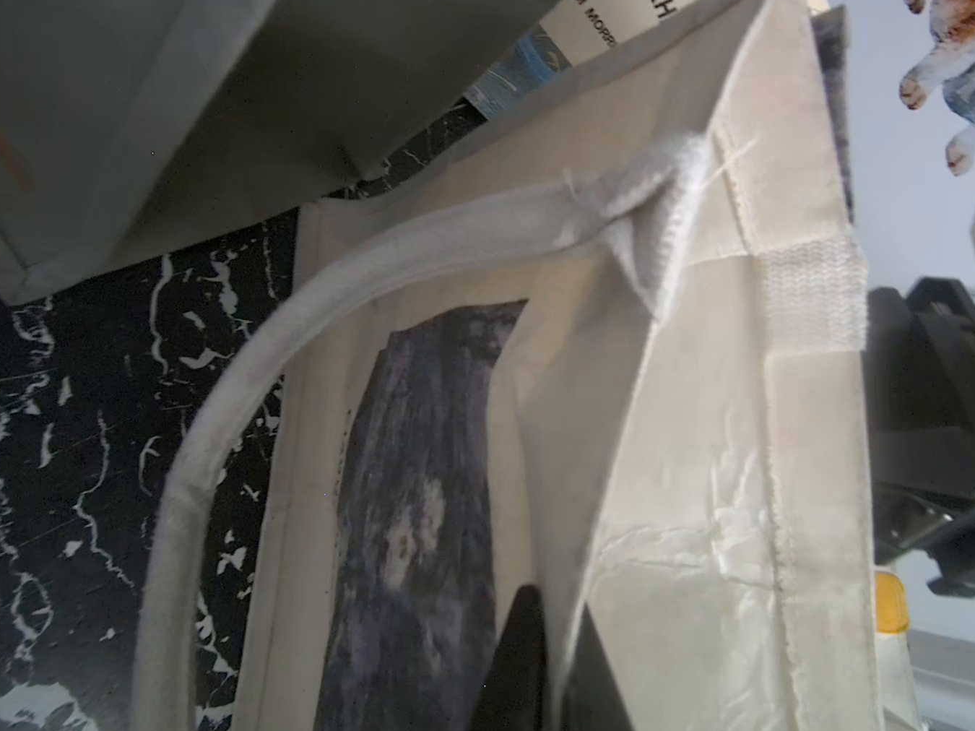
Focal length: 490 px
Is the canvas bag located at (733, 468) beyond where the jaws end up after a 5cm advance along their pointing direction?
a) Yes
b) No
a)
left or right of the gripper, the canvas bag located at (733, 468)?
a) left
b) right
b)
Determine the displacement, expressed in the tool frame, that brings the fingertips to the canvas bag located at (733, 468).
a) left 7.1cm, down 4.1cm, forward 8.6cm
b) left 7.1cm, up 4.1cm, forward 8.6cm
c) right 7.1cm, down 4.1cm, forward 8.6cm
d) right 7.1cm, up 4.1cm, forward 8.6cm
c)
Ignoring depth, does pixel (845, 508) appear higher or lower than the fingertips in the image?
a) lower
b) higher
b)
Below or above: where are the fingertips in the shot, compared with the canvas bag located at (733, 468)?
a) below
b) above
a)
